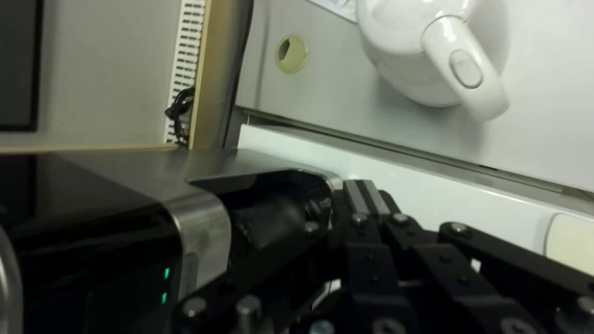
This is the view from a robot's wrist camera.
Check: the spot at pixel [9, 183] nearer than 100 mm to camera? No
Compute the depth of the spot at pixel [433, 272] in camera coordinates. 95 mm
how far away is the spot at pixel [407, 146] from the camera in this shot 510 mm
Distance of the spot at pixel [210, 298] from the lens? 88 mm
Depth estimate for the spot at pixel [570, 280], please. 98 mm
What's the length of the vector from the spot at pixel [107, 79] to the spot at pixel [570, 280]? 602 mm
What's the range from the camera to the spot at pixel [492, 49]? 416 mm
